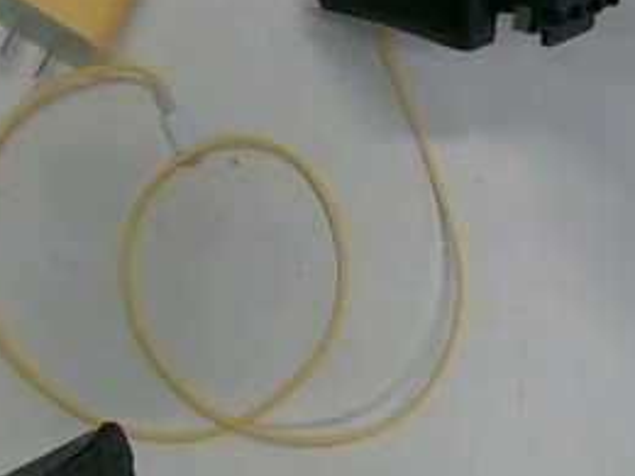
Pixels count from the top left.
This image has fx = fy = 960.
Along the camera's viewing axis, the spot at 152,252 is 36.1 cm out.
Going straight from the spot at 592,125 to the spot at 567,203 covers 4.7 cm.
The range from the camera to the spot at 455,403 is 41.6 cm.
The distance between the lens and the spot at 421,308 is 41.6 cm.
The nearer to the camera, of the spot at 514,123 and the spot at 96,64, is the spot at 96,64.
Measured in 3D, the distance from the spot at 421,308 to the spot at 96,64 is 16.3 cm.
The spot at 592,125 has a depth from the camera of 48.7 cm.
